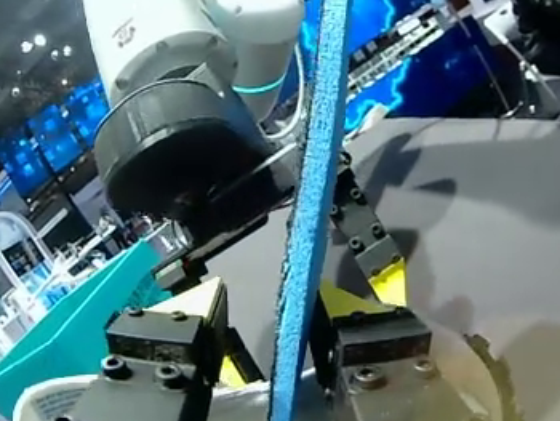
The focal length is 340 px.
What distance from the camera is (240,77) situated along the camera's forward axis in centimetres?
31.0

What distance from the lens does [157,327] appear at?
0.269 feet

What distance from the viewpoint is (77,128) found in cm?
526.1

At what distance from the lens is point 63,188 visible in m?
5.408

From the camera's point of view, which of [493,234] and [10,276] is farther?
[10,276]

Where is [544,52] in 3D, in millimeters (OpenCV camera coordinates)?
(1073, -583, 936)

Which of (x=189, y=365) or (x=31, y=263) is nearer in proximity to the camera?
(x=189, y=365)

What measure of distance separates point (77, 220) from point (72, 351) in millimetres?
6081

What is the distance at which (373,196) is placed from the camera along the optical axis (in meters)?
0.500

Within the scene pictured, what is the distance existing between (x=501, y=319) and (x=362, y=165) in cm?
50.1

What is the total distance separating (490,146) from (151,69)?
39.2 centimetres

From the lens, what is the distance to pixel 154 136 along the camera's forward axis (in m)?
0.119

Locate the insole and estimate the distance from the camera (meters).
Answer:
[303,258], 0.074 meters

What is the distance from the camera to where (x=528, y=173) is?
270mm

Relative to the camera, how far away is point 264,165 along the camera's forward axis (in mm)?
167

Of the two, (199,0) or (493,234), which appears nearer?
(199,0)

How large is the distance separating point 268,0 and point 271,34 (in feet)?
0.104

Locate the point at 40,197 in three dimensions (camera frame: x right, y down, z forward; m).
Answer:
(-4.576, -0.065, 5.340)
